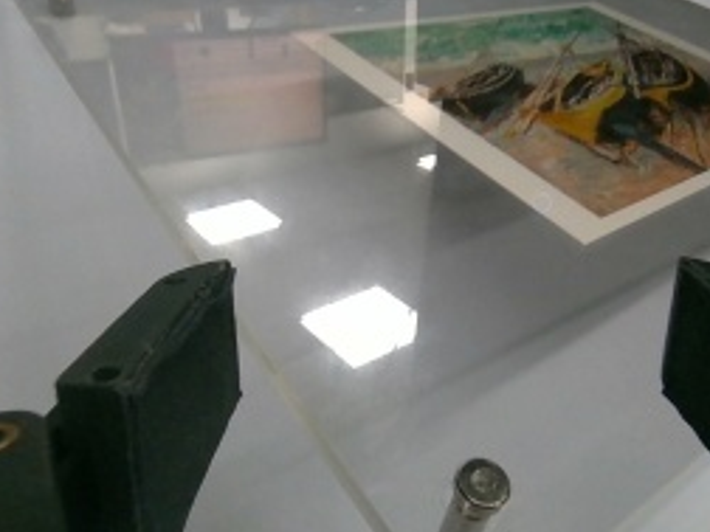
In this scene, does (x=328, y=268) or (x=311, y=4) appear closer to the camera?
(x=328, y=268)

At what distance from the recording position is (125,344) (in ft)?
0.238

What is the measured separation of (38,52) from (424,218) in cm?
14.5

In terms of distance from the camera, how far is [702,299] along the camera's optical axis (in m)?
0.086

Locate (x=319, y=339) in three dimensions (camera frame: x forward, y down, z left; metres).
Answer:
(0.172, 0.020, 0.010)

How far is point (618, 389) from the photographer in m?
0.186

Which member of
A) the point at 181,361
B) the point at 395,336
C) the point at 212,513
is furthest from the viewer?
the point at 395,336

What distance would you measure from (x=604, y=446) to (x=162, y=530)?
13.9 cm

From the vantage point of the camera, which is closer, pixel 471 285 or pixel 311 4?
pixel 471 285

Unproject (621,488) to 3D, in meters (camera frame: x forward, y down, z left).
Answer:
(0.163, 0.061, -0.073)

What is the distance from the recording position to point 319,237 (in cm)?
19.4

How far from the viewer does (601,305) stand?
0.206 meters

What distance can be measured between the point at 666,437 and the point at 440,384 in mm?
71

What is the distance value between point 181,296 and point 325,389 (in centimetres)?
8.5

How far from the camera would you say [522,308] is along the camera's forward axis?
7.77 inches

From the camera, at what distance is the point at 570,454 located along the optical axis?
0.167 m

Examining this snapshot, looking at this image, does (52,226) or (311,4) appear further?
(311,4)

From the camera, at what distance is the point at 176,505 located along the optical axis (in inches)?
2.96

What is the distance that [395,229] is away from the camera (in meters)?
0.206

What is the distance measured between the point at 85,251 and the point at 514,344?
0.416 feet

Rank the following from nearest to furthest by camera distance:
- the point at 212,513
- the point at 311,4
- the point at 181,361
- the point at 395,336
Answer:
the point at 181,361 → the point at 212,513 → the point at 395,336 → the point at 311,4

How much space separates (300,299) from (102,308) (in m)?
0.052

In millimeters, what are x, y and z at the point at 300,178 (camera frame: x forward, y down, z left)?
(206, -29, 18)
